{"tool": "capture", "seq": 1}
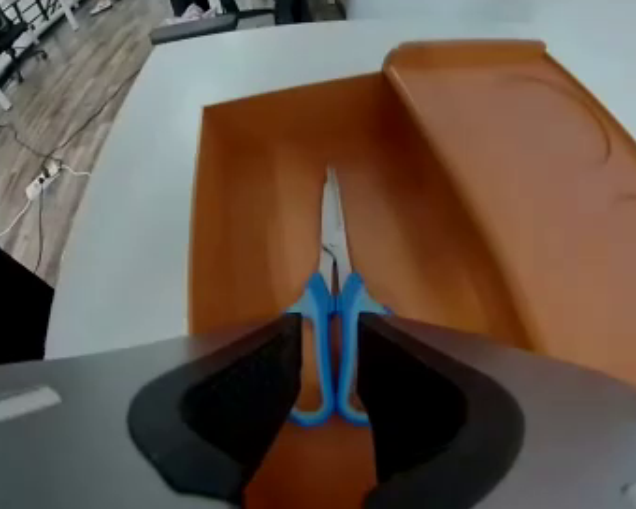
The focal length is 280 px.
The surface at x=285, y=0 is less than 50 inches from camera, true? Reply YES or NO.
YES

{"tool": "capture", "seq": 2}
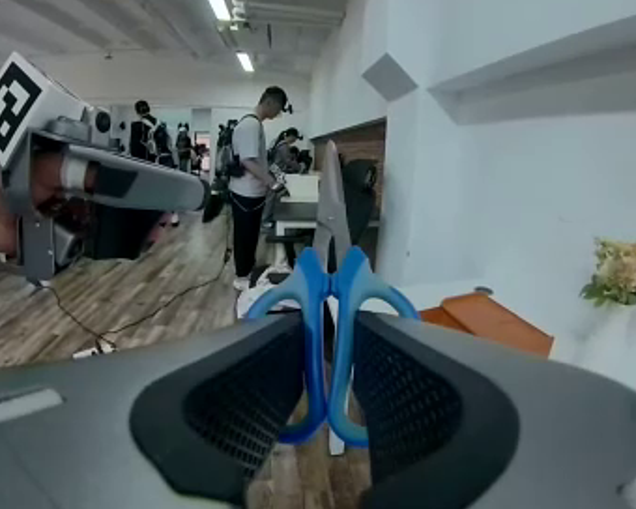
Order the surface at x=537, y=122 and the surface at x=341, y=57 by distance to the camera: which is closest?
surface at x=537, y=122

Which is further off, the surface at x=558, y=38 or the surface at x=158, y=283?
surface at x=158, y=283

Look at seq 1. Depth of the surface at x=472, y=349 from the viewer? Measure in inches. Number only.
3.0

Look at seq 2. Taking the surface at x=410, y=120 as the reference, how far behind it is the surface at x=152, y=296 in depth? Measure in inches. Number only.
42.1

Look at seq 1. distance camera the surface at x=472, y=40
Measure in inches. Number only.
5.3

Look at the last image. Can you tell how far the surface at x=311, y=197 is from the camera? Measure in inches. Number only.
95.0

